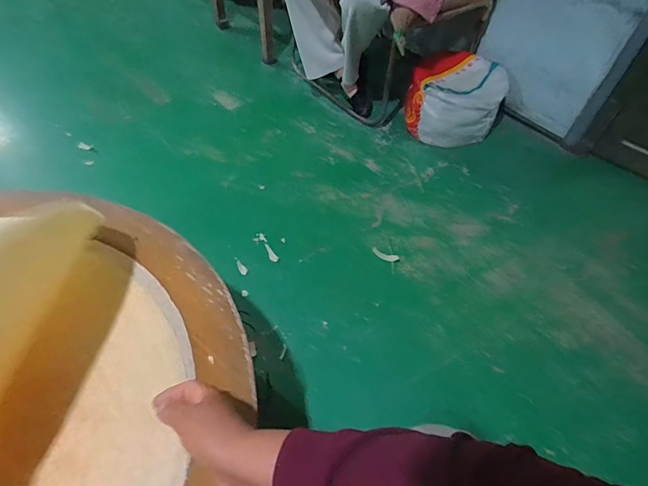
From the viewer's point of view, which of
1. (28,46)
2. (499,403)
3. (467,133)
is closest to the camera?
(499,403)

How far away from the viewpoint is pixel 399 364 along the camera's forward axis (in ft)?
2.890

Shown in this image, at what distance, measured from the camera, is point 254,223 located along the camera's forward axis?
1.102 metres

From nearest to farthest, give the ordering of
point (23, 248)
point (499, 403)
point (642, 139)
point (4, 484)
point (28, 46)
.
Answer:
point (4, 484)
point (23, 248)
point (499, 403)
point (28, 46)
point (642, 139)

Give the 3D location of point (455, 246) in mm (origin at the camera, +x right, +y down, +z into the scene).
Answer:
(356, 7, 1093)

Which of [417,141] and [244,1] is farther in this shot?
[244,1]

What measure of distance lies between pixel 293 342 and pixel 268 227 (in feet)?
1.102

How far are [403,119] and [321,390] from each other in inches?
37.58

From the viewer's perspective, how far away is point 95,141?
3.967 feet

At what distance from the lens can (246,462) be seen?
34.8 cm

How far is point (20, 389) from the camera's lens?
479 mm

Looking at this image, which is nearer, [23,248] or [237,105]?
[23,248]

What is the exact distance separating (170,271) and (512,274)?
33.25 inches

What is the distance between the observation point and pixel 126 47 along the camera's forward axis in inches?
65.24

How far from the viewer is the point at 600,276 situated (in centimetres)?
104.9

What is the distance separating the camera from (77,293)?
543 mm

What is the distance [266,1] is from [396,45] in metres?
0.567

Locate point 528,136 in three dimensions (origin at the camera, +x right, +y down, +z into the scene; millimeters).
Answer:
(738, -385, 1445)

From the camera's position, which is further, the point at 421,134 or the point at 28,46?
the point at 28,46

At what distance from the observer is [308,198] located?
45.65 inches

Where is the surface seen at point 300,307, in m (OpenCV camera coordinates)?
(-0.055, 0.150, 0.953)

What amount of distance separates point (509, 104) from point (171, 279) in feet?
4.581

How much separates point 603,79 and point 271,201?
1.039 metres
